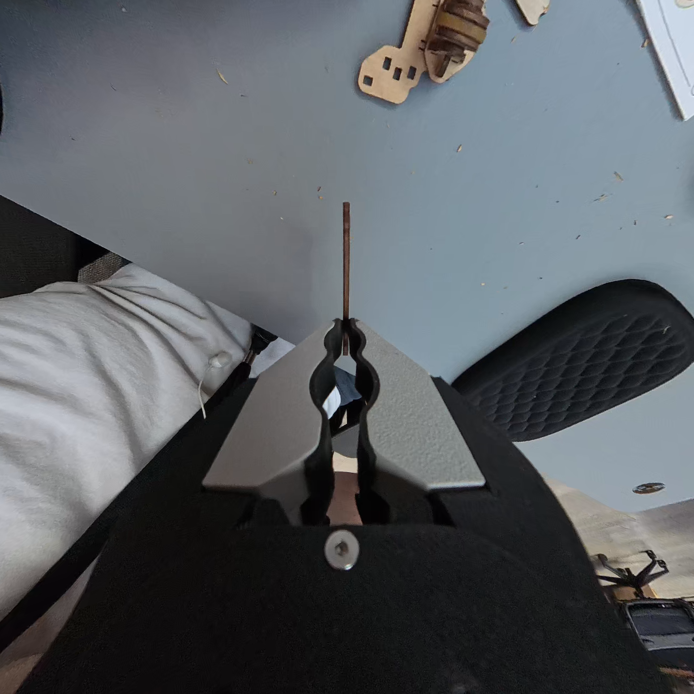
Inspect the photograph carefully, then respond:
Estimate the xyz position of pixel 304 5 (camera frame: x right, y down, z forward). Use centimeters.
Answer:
(-1.9, -15.0, 12.8)

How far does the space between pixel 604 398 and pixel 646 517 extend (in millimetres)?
3295

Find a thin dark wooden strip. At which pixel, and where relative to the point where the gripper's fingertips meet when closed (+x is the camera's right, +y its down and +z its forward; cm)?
(346, 262), offset (0.1, -2.6, -1.9)

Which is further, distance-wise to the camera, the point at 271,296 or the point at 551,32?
the point at 271,296

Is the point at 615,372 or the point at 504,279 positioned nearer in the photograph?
the point at 504,279

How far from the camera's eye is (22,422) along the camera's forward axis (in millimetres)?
177

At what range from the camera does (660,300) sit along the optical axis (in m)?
0.197

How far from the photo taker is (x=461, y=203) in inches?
6.98

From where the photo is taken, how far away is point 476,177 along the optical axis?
16.8 centimetres

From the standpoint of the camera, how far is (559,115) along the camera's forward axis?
148 mm

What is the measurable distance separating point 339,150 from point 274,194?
46mm

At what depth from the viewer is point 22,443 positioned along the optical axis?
0.173 meters

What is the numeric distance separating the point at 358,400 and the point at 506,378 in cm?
32.0

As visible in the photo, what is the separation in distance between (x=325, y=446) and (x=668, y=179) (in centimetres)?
23.7

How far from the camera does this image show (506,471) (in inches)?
2.63

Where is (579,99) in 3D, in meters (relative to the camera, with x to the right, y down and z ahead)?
(0.114, -0.122, 0.143)

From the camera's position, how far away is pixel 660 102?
5.59 inches

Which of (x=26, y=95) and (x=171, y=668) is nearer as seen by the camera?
(x=171, y=668)
